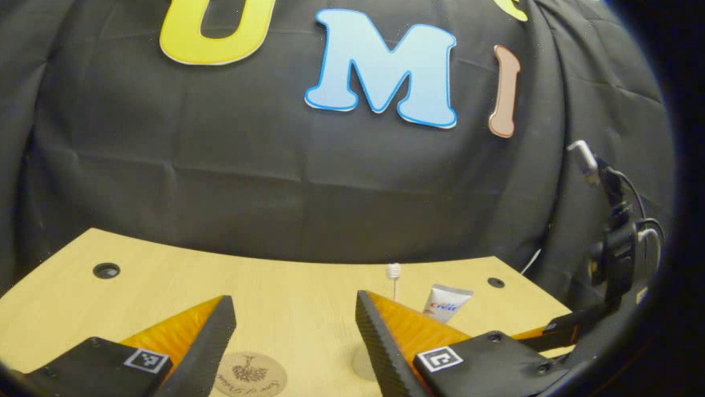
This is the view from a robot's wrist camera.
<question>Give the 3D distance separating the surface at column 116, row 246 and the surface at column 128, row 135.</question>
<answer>About 33.7 centimeters</answer>
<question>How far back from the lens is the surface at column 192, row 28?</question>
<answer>About 43.6 centimeters</answer>
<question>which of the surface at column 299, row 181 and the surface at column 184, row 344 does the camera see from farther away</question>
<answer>The surface at column 299, row 181</answer>
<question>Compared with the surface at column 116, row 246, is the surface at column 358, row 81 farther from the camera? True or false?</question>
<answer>True</answer>
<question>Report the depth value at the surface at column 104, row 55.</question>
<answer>About 34.3 centimeters</answer>
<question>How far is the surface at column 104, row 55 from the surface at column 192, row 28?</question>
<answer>About 29.5 centimeters</answer>
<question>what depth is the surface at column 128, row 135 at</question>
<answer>About 45.6 centimeters</answer>
